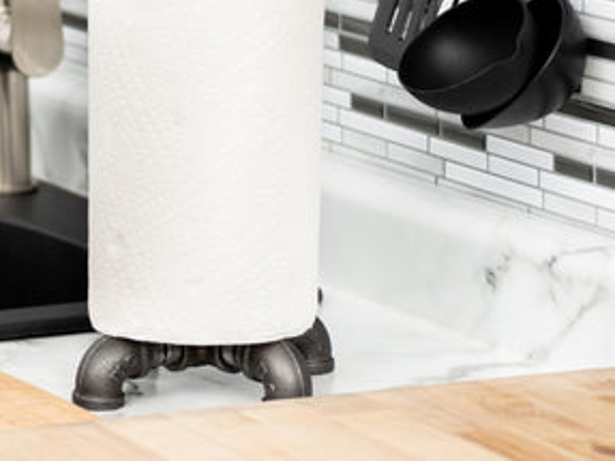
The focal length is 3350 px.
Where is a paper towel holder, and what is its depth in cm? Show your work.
Position in the image: (232, 359)
Opposite edges: (76, 374), (333, 359)
Span in the image = sqrt((333 - 76)**2 + (374 - 359)**2) = 257 px
Physical span ~ 14.5 cm
Distance = focal length * physical span / span in the image = 3350 * 14.5 / 257 = 189.0 cm
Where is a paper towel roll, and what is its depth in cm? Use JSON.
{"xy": [204, 86], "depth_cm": 181.3}
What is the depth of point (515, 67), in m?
1.949
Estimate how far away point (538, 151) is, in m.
2.014
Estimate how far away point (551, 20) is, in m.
1.961
